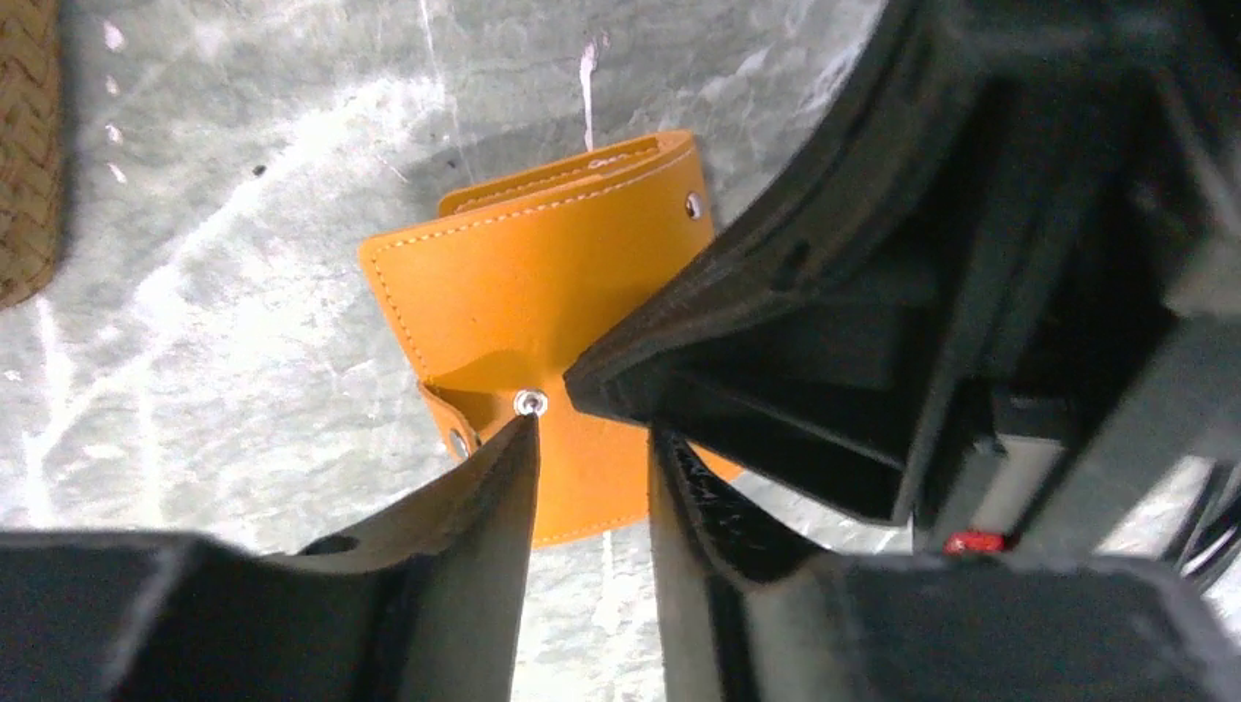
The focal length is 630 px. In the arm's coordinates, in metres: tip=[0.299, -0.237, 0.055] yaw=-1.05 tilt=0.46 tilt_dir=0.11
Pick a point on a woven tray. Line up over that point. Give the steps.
Woven tray: at (32, 183)
Going straight down, the gripper lands at: (570, 347)
Offset right in the picture ≈ -0.113 m
Offset up in the picture ≈ 0.056 m
Picture right, in the arm's axes = (cos(yaw), sin(yaw)) = (cos(-1.05), sin(-1.05)) = (0.498, -0.867)
Picture up, in the arm's axes = (-sin(yaw), cos(yaw)) = (0.867, 0.498)
Move = offset right × picture right + offset up × picture up = -0.113 × (0.498, -0.867) + 0.056 × (0.867, 0.498) = (-0.008, 0.126) m
Goal = tip + move = (0.299, -0.237) + (-0.008, 0.126) = (0.291, -0.111) m
Distance to move = √((-0.008)² + 0.126²) = 0.126 m
Lined up already (within 0.02 m)? 0.126 ≥ 0.02, so no
